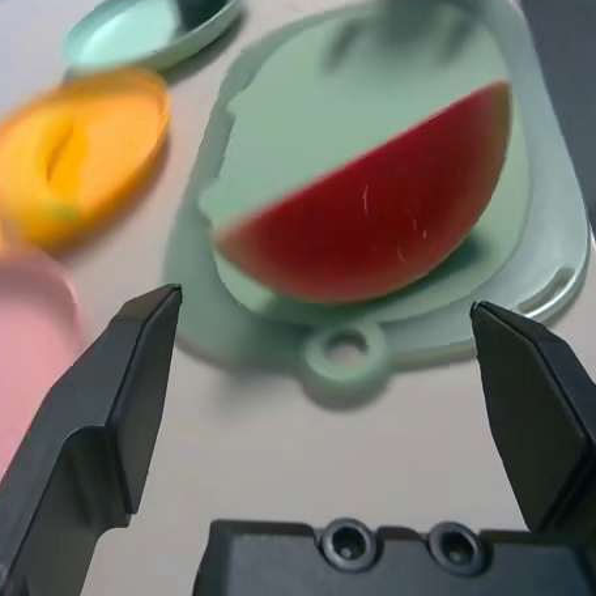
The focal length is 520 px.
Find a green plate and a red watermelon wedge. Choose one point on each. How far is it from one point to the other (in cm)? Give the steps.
Green plate: at (132, 28), depth ≈ 52.8 cm
Red watermelon wedge: at (377, 222), depth ≈ 20.9 cm
Difference in the image plane ≈ 30.7 cm
Depth difference = 52.8 − 20.9 = 31.9 cm
Straight-line distance = √(difference in the image plane² + depth difference²) = √(30.7² + 31.9²) = 44.3 cm
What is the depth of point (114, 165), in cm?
37.9
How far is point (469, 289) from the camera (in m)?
0.219
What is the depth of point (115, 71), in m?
0.435
